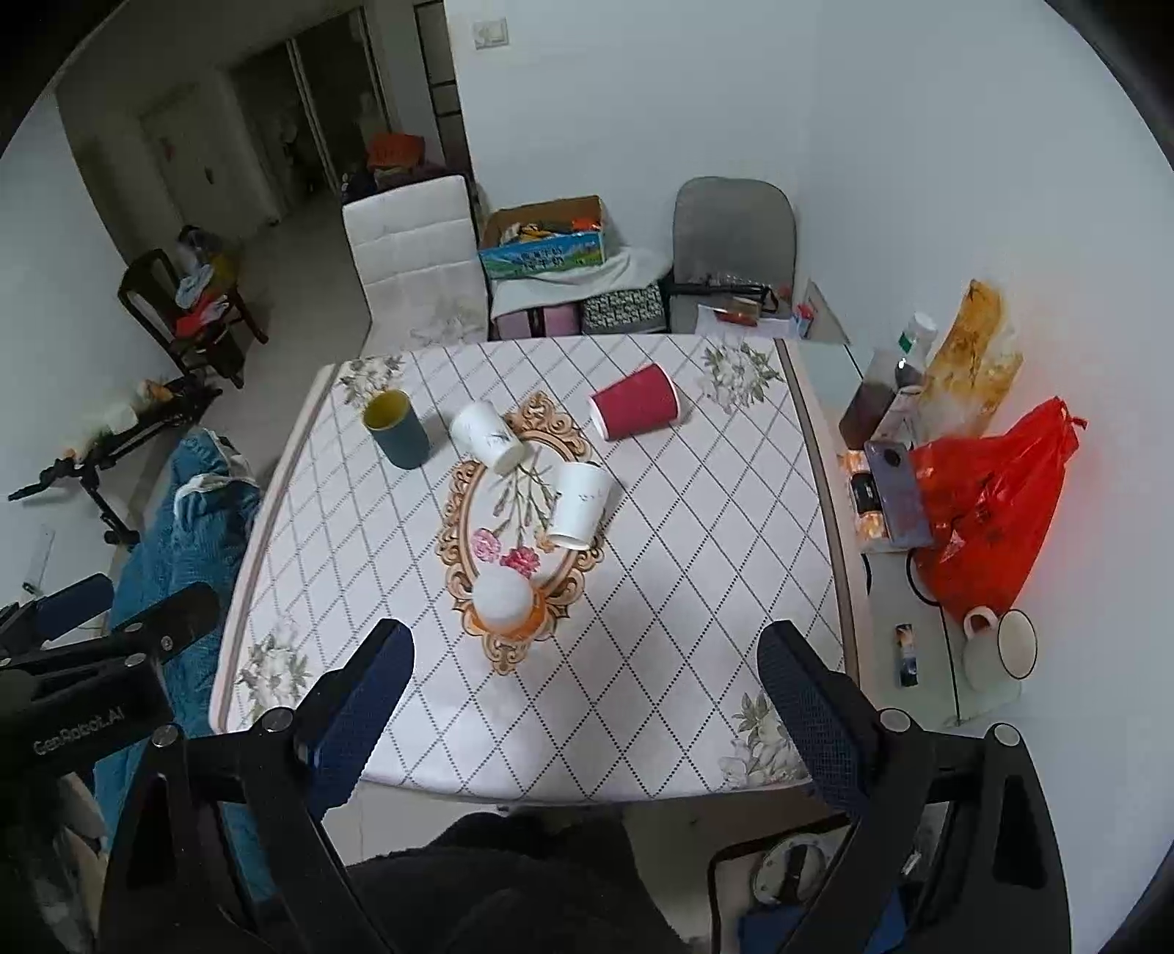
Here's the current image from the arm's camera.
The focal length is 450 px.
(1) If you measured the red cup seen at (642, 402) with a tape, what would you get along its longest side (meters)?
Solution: 0.133 m.
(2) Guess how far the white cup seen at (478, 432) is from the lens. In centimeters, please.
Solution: 63.7 cm.
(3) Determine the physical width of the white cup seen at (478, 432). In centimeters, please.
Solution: 6.9 cm.
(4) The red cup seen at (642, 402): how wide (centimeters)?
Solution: 8.5 cm.
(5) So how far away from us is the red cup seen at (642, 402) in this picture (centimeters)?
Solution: 64.2 cm.
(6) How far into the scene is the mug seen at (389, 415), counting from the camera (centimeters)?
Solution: 64.4 cm.
